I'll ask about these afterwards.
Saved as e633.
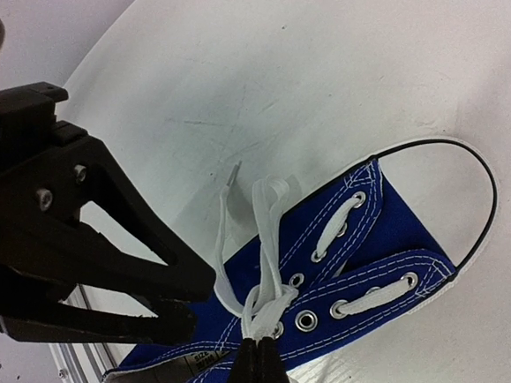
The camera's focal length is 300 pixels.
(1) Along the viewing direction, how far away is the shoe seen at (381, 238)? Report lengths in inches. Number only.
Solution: 5.3
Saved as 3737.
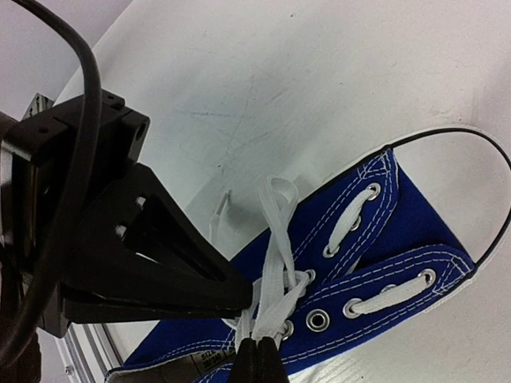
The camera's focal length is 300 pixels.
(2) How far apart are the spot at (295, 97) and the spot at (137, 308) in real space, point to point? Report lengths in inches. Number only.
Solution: 7.0
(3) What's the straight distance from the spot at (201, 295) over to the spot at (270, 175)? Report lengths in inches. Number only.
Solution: 4.6
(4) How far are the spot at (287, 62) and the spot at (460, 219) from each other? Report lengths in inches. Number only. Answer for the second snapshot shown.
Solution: 7.0
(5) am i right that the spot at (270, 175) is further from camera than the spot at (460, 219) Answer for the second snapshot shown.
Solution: yep
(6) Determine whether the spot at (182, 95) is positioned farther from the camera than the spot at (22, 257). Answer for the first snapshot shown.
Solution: yep
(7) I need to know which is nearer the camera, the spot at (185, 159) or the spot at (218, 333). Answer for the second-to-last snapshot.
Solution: spot at (218, 333)
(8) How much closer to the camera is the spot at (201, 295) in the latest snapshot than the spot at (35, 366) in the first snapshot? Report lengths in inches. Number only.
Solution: 6.5
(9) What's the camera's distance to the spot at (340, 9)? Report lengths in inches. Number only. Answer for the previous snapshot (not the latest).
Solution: 9.2
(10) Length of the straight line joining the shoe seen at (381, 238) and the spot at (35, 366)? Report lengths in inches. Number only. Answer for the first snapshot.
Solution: 16.8
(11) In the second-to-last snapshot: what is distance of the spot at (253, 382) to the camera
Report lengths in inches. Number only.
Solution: 2.7
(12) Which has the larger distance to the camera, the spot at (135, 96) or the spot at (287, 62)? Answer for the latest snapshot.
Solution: spot at (135, 96)
